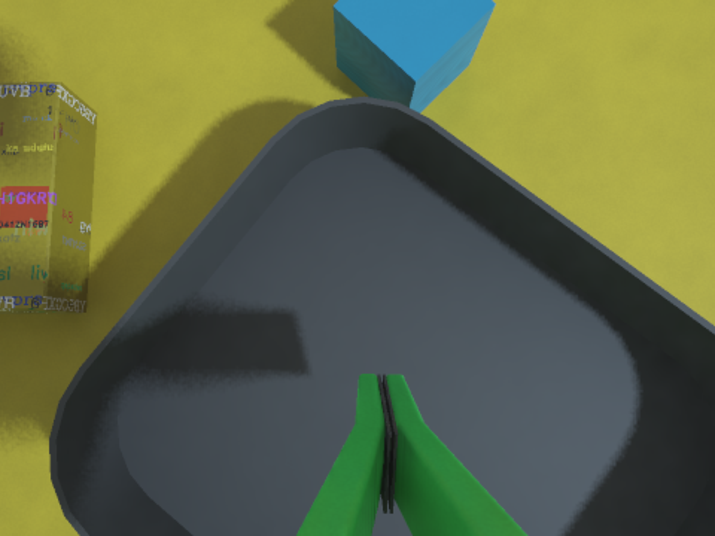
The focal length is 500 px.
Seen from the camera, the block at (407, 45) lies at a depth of 164 millimeters.
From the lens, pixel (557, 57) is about 205 millimeters away.
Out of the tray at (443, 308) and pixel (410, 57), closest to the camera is pixel (410, 57).
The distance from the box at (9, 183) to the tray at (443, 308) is 161 millimeters.
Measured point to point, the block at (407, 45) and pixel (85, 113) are 126 millimeters apart.
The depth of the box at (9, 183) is 169 millimeters.
